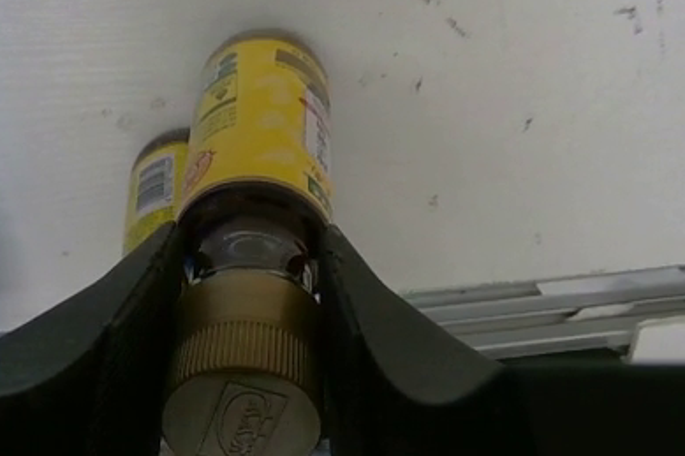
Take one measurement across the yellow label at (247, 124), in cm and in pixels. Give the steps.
True span ≈ 3.8 cm
Endpoints: (192, 122), (327, 127)
Span in pixels = √((327 − 192)² + (127 − 122)²) = 135 px
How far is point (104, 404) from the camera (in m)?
0.08
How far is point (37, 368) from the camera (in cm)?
7.3
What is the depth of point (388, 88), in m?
0.27
